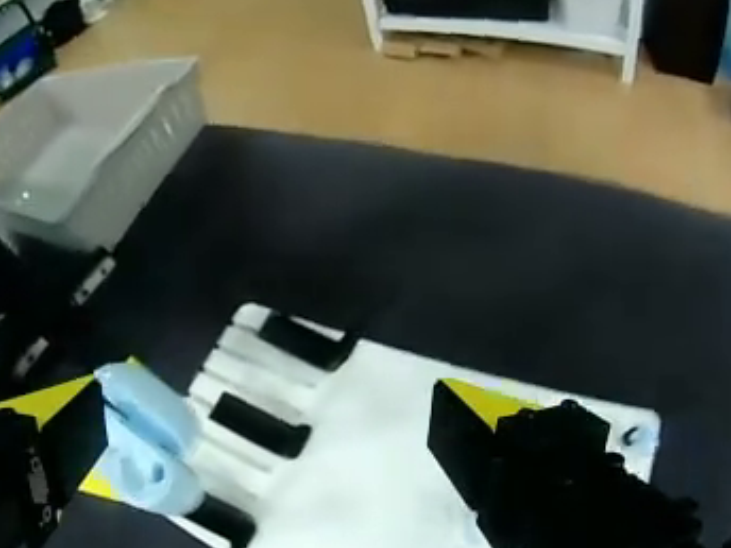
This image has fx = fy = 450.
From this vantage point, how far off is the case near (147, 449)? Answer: Estimated at 5.0 in.
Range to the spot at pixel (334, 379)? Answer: It's 10.9 in away.
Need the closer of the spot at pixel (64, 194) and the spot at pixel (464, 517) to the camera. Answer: Should be the spot at pixel (464, 517).
